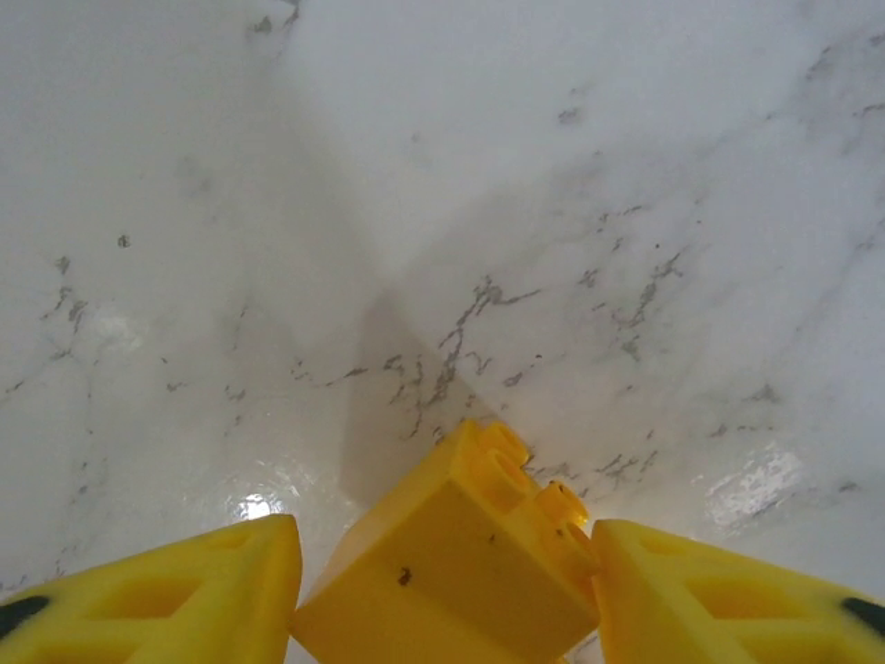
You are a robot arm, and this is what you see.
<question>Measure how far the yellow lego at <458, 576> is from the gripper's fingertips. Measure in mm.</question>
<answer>13 mm.</answer>
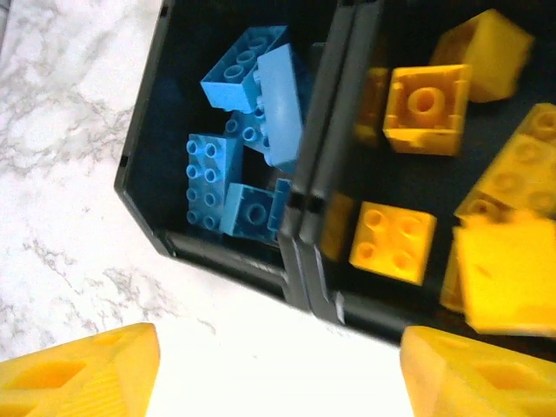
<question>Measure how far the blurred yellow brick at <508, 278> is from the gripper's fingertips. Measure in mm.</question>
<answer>90 mm.</answer>
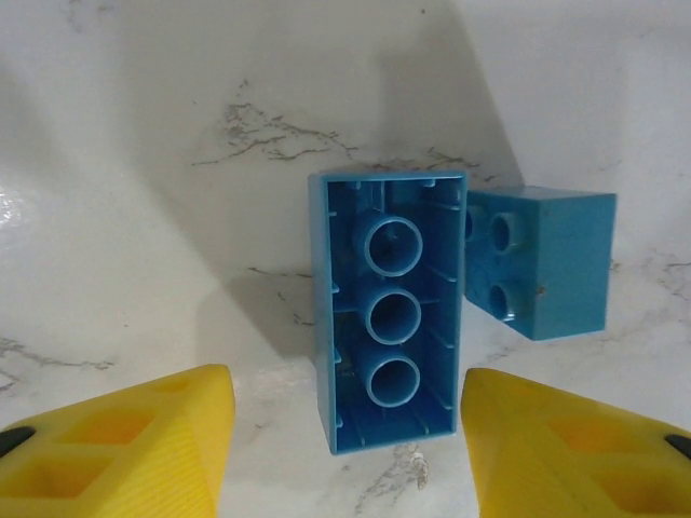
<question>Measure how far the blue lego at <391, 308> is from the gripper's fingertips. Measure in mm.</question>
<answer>21 mm.</answer>
